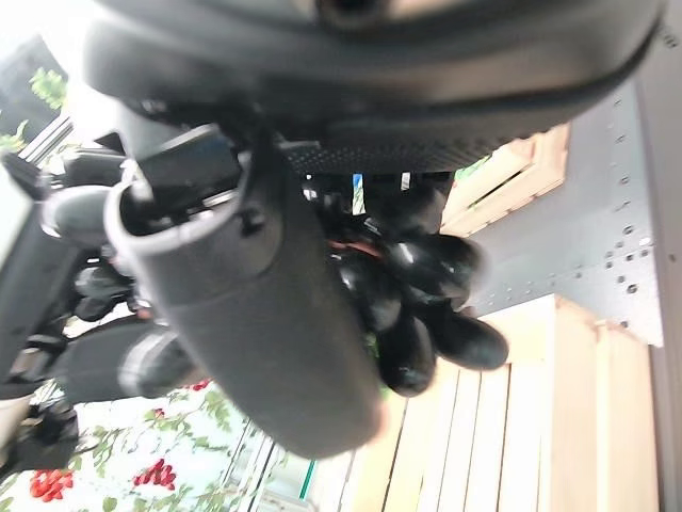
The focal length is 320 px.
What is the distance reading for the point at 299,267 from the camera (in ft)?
0.198

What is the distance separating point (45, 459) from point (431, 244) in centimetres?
24.9

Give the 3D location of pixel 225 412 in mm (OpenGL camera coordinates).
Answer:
(-309, -402, -877)

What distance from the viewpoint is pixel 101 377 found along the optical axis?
15.9 centimetres

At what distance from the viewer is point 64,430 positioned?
0.622 ft

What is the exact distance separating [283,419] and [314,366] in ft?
0.055

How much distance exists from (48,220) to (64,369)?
0.086 m

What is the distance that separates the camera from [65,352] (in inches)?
6.53

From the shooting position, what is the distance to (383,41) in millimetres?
42

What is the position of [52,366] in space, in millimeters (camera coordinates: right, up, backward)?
(-151, -54, -169)

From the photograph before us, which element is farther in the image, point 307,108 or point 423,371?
point 423,371

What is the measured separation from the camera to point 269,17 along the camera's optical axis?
3.8 centimetres

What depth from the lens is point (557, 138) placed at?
1.894 feet

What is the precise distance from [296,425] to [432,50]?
78mm

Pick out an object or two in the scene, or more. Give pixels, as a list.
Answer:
- slatted wooden crate [533, 416]
- dark perforated worktop [630, 224]

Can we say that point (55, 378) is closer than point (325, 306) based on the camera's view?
No

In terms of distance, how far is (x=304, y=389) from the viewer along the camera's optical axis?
72mm

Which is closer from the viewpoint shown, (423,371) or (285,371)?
(285,371)
